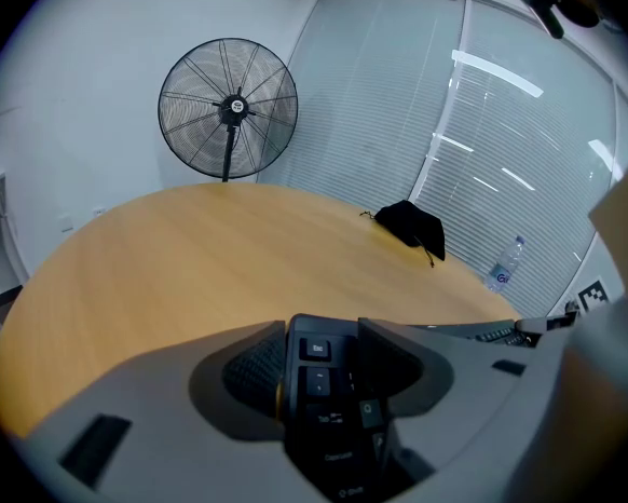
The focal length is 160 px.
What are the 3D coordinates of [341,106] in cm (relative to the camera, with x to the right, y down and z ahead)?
(14.0, -76.6, 67.1)

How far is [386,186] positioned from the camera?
0.71 metres

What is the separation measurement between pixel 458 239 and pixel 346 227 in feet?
2.05

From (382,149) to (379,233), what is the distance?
0.52 meters

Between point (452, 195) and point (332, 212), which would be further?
point (452, 195)

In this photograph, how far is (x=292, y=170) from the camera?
947 millimetres

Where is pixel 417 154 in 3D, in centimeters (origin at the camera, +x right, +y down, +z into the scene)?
(46.5, -43.5, 58.8)

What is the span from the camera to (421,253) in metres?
0.41

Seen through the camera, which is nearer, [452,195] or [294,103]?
[452,195]

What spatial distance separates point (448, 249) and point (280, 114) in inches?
43.46

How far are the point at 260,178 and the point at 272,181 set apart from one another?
126 millimetres

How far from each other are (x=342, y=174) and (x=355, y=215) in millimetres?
407

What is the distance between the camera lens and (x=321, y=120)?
75.3cm

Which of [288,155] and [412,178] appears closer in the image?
[412,178]

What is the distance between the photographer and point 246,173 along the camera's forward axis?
821 mm

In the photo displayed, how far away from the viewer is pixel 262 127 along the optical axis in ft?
2.37

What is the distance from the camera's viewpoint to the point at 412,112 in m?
0.52

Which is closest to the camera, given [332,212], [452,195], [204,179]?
[332,212]

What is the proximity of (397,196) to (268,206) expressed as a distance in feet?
2.08

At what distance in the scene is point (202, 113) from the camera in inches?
20.66

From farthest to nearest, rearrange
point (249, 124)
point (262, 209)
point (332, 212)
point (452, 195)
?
point (249, 124), point (452, 195), point (332, 212), point (262, 209)

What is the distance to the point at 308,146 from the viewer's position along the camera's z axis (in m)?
0.84

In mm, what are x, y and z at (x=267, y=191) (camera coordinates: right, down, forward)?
(-136, -171, 441)
